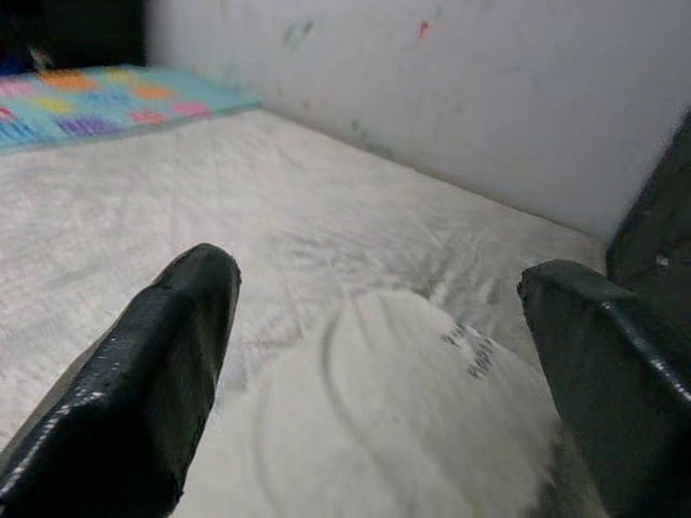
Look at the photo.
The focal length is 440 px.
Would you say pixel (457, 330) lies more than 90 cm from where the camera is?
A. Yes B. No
B.
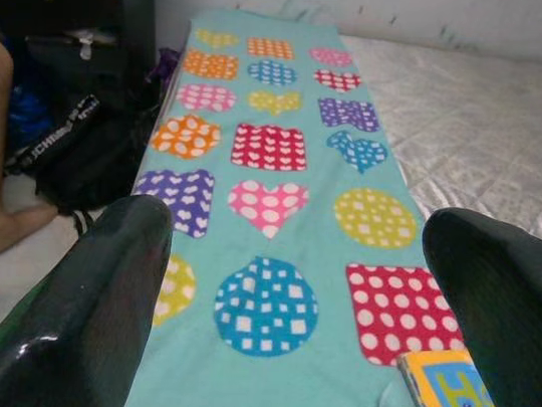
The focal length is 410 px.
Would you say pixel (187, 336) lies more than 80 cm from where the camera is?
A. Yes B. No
B.
